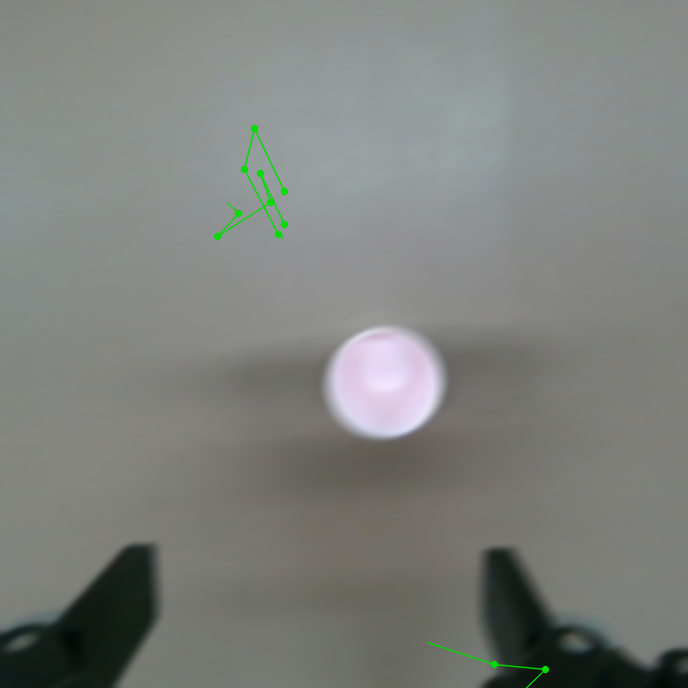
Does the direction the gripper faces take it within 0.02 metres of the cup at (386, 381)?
No.
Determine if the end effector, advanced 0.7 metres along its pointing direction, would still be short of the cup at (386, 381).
No.
